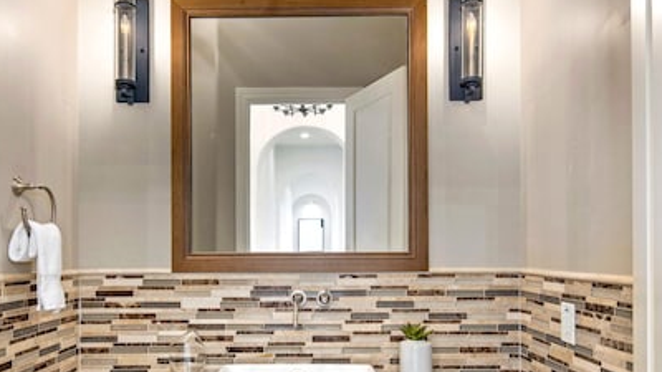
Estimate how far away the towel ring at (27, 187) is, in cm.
164.1
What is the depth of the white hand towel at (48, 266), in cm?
162.1
